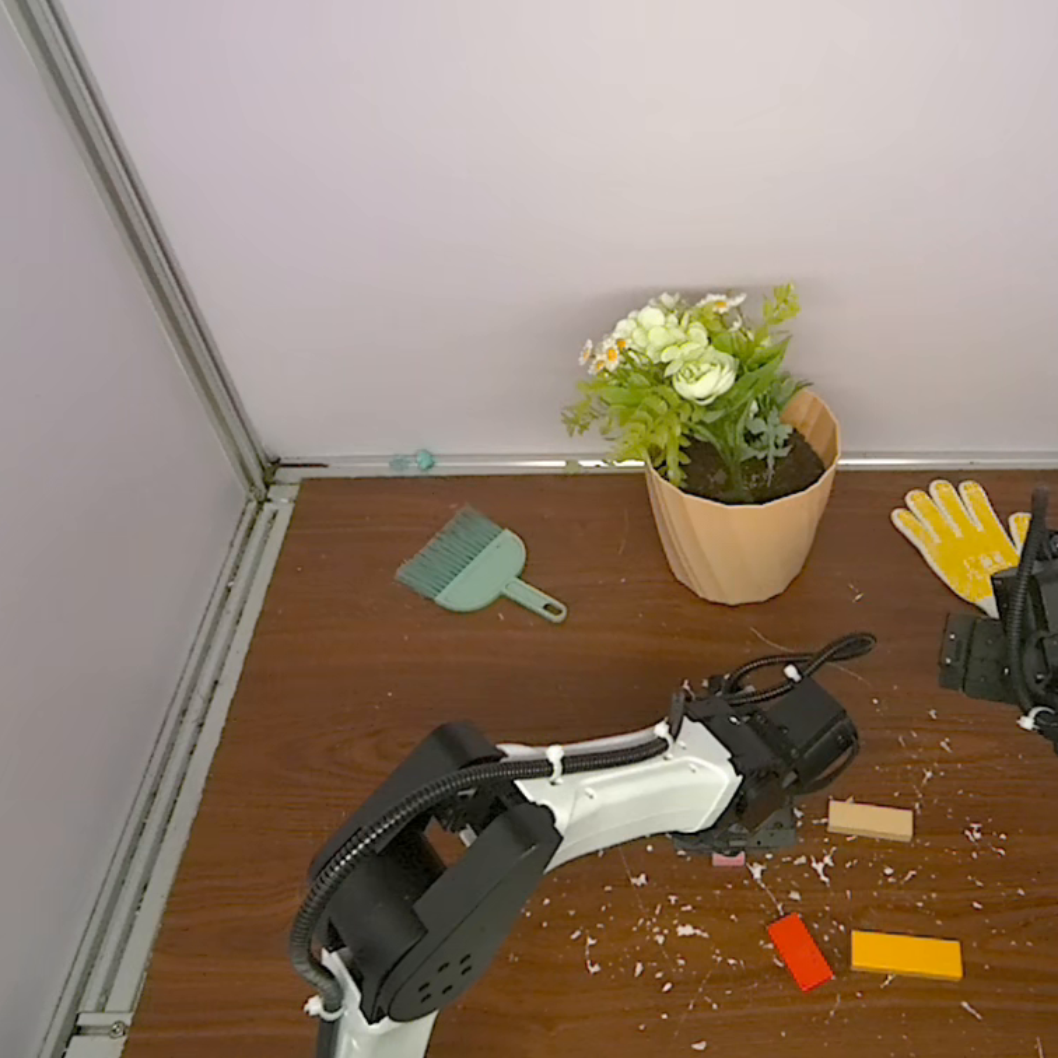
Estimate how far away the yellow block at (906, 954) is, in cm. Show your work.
True size: about 9.3 cm
Edges: (849, 947), (962, 960)
Size in pixels = sqrt((962 - 849)^2 + (960 - 947)^2) = 114 px
Focal length: about 1010 px
Distance from the camera = focal length * true size / size in pixels = 1010 * 9.3 / 114 = 82.4 cm
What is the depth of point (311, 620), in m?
1.096
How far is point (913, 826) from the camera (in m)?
0.922
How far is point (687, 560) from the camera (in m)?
1.051
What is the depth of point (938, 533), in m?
1.165
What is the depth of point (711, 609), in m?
1.099
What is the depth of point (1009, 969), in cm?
85.6
